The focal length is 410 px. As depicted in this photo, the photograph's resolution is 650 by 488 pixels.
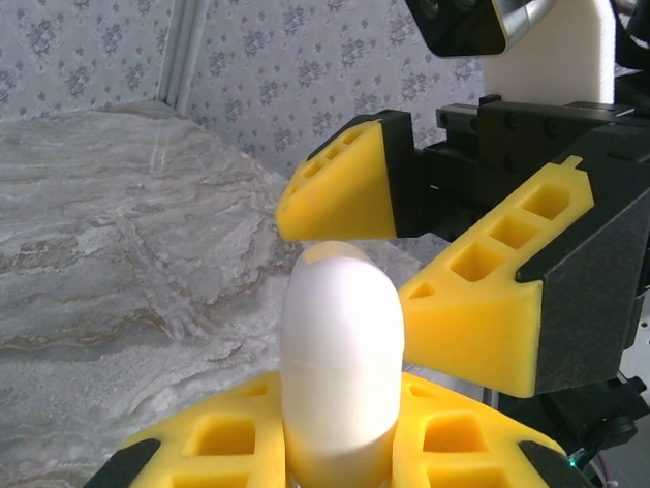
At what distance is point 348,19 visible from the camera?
64.8cm

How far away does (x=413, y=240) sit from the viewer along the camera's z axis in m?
0.755

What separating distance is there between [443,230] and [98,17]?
2.137 ft

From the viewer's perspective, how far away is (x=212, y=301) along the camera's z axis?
441mm

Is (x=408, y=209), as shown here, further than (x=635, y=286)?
Yes

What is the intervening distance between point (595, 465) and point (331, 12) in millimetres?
738

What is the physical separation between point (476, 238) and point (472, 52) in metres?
0.070

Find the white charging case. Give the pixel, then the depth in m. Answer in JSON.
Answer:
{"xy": [343, 360], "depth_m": 0.061}

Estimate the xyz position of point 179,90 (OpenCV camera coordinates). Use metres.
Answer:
(-0.288, -0.304, 0.805)

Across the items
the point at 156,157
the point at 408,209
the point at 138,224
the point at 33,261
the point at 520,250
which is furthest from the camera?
the point at 156,157

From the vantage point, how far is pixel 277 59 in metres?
0.718

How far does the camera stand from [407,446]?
0.061 metres

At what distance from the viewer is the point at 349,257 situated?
0.073 meters

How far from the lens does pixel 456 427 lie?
69 mm

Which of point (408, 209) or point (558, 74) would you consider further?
point (408, 209)

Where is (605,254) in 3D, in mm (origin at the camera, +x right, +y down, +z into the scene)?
(60, 2, 86)

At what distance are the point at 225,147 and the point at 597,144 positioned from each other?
690mm

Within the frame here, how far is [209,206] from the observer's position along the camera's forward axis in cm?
57.2
